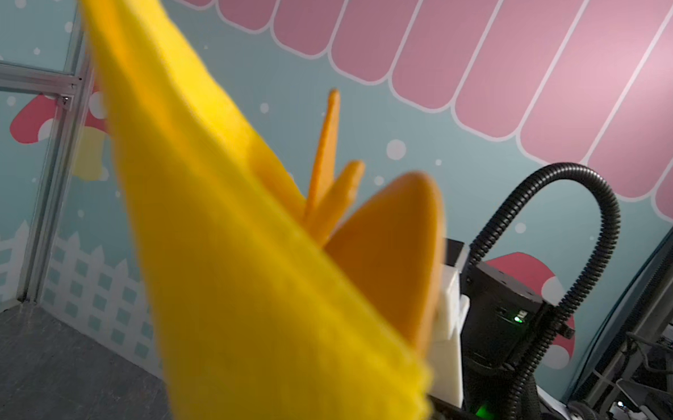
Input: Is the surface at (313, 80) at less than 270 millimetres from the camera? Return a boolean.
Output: False
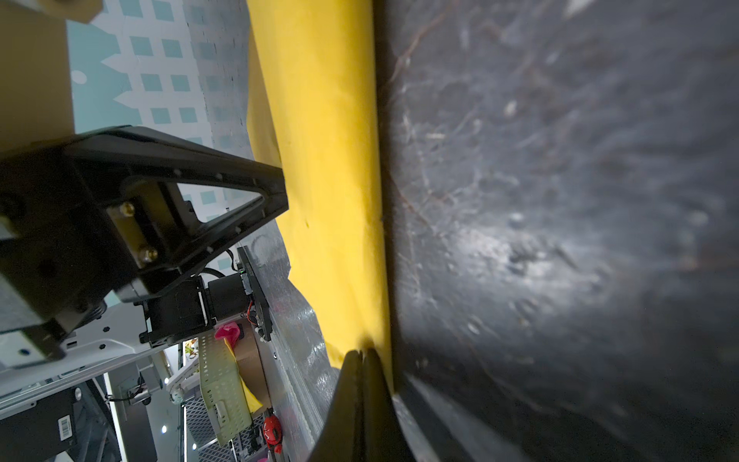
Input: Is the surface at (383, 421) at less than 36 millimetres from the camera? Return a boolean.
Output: False
